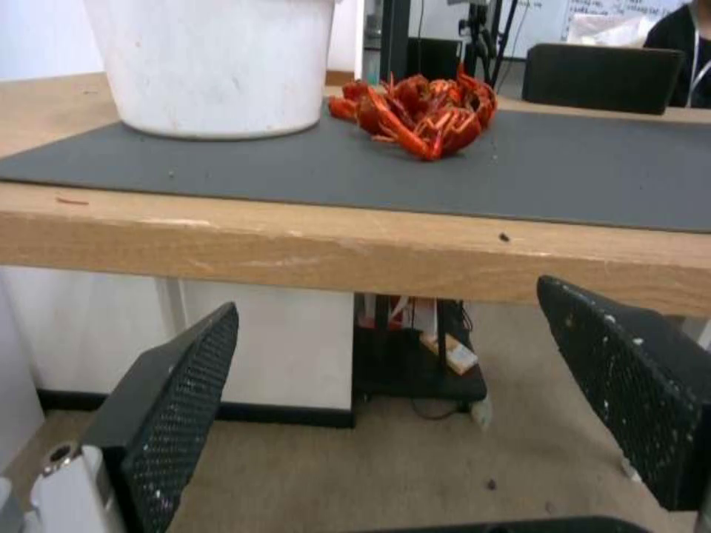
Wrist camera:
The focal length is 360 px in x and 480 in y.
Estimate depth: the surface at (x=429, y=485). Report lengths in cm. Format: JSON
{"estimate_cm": 98.2}
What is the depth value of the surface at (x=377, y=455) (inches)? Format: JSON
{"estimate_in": 41.0}
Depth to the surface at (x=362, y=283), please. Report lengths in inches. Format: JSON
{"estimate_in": 6.6}
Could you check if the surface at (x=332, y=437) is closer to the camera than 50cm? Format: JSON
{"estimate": false}
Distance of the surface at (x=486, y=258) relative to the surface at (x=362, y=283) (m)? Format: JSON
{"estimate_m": 0.057}
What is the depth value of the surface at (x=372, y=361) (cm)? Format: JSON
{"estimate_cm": 122.0}
